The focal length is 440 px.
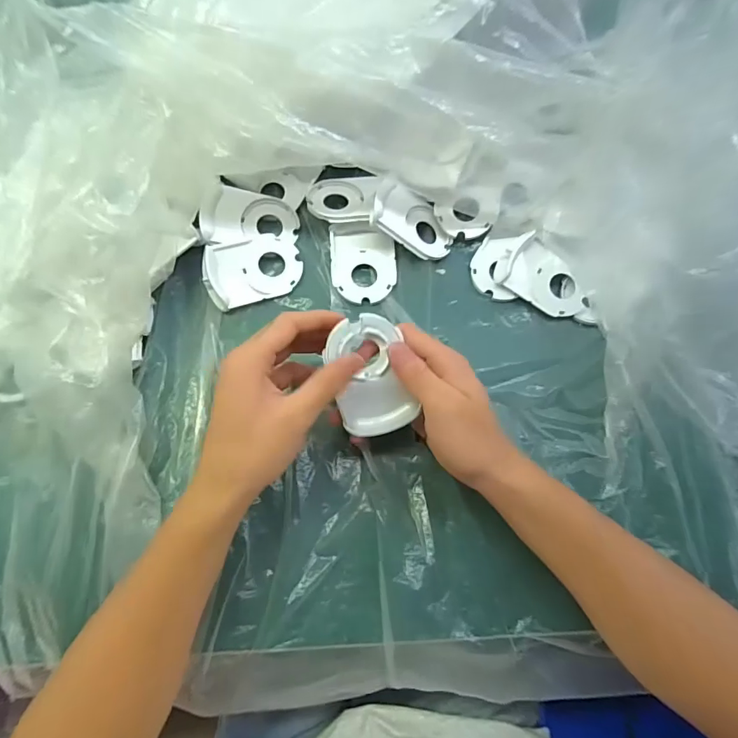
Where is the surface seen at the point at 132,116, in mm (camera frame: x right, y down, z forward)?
(-160, -170, 298)

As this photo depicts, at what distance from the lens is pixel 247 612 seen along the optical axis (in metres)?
0.308

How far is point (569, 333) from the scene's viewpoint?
38.9cm

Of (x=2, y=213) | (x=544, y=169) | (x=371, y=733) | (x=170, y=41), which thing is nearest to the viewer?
(x=2, y=213)

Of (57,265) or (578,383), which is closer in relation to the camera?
(57,265)

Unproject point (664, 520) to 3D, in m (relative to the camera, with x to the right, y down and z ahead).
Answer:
(0.222, 0.114, 0.332)

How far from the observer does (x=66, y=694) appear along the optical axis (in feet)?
0.816

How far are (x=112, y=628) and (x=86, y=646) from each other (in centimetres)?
1.6

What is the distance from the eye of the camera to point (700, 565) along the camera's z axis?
0.321 meters

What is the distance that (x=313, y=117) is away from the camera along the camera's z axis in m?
0.357

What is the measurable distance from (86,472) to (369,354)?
20.2 centimetres

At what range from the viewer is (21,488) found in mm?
299

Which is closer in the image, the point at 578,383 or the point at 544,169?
the point at 578,383

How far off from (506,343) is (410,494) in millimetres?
152

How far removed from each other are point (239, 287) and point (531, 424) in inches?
10.59

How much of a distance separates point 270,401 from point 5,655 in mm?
246

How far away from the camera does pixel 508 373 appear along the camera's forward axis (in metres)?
0.368

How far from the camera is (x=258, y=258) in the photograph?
390 millimetres

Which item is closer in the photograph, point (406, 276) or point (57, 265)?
point (57, 265)

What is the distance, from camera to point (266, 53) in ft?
1.034

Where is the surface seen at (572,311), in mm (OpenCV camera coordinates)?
(179, -51, 389)

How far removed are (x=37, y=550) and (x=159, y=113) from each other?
0.991 ft

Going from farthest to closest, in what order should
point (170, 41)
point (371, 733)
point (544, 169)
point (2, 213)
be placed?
1. point (544, 169)
2. point (371, 733)
3. point (170, 41)
4. point (2, 213)
